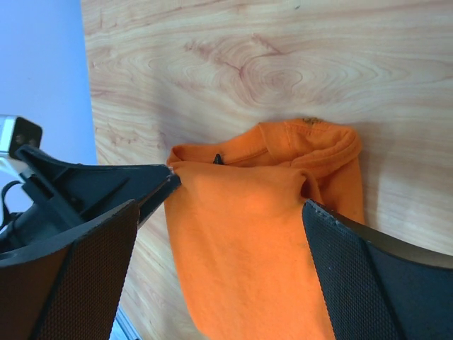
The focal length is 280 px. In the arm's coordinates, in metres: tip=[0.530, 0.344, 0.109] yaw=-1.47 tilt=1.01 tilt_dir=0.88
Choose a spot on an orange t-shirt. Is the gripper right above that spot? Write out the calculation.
Orange t-shirt: pixel (250, 286)
Where the gripper would land: (264, 193)
Gap right in the picture ≈ -0.025 m
Gap up in the picture ≈ -0.089 m
Picture right, in the arm's axes = (cos(yaw), sin(yaw)) = (cos(-1.47), sin(-1.47)) = (0.101, -0.995)
Picture up, in the arm's axes = (-sin(yaw), cos(yaw)) = (0.995, 0.101)
Move = gap right × picture right + gap up × picture up = -0.025 × (0.101, -0.995) + (-0.089) × (0.995, 0.101) = (-0.091, 0.016) m
Target = tip + move = (0.530, 0.344) + (-0.091, 0.016) = (0.439, 0.360) m
Length of the move = √((-0.091)² + 0.016²) = 0.092 m
Lined up (within 0.02 m)? 0.092 ≥ 0.02, so no
